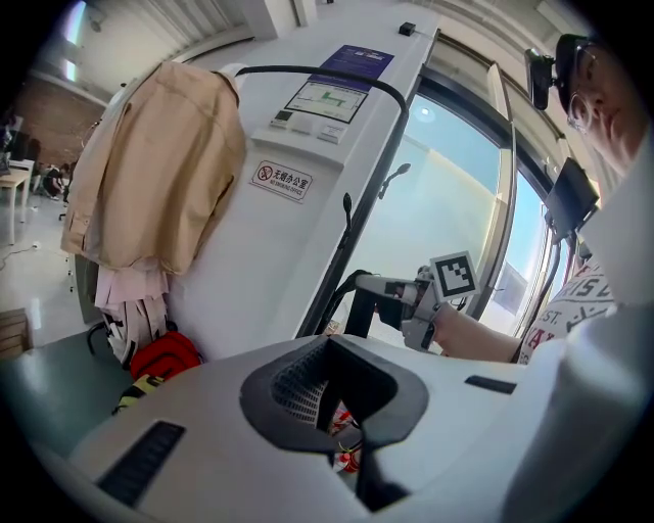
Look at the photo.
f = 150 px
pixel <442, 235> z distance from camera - 0.83 metres
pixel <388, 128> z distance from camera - 0.48 metres
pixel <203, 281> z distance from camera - 0.62 metres
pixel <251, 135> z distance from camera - 0.52 metres
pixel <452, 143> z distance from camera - 0.78 metres
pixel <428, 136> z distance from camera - 0.80 metres
